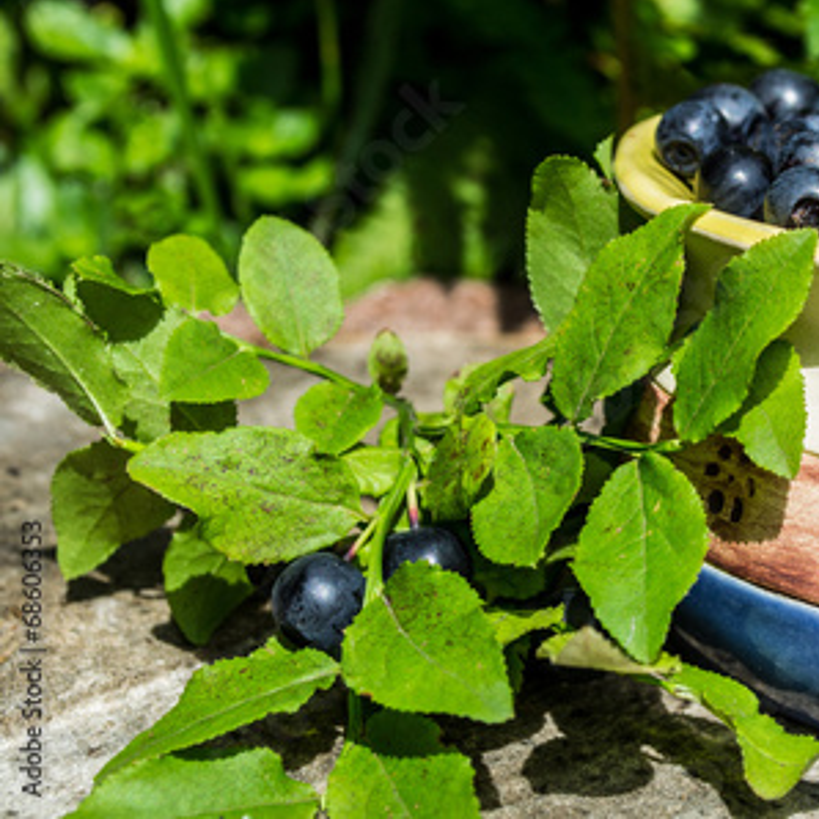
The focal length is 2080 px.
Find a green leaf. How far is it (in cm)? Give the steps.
Pixel: (232, 699)
Edge pixels: (103, 770), (328, 655)
Span in the image = √((328 − 103)² + (770 − 655)²) = 253 px
Real span ≈ 2.5 cm
Depth = focal length × real span / span in the image = 2080 × 2.5 / 253 = 20.6 cm
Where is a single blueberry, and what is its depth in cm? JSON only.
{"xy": [317, 600], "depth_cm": 21.8}
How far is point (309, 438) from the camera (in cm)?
22.3
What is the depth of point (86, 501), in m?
0.25
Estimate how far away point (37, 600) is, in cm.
25.8
